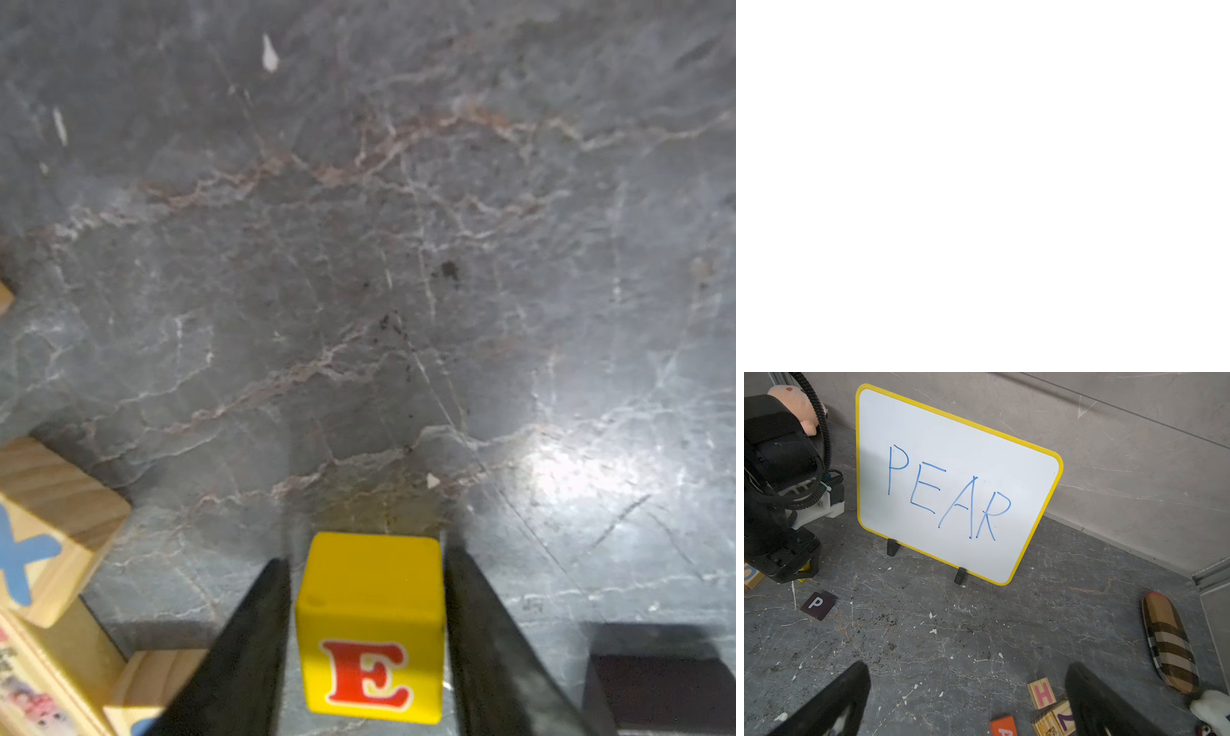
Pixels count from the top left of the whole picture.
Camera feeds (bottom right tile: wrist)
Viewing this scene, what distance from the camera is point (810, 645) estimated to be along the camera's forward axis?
267mm

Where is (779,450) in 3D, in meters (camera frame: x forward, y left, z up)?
(0.170, 0.188, 0.088)

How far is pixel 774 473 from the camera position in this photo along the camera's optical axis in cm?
16.9

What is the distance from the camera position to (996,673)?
0.310m

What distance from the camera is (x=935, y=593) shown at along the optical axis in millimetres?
352

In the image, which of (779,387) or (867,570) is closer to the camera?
(867,570)

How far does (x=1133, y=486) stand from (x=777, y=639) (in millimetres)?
677

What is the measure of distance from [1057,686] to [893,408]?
0.447 meters

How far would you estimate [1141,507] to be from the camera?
482mm

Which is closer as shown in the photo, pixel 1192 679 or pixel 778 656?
pixel 778 656

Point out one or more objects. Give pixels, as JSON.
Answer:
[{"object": "block", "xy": [1003, 727]}]

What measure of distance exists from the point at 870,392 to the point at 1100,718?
14.90 inches

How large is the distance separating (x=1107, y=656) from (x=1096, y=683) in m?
0.354

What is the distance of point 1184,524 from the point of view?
1.583 ft

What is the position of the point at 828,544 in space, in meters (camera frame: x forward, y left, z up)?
(0.352, 0.291, 0.017)

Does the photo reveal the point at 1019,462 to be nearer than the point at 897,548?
Yes

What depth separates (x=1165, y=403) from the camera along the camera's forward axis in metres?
0.358

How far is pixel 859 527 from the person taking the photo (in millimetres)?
384
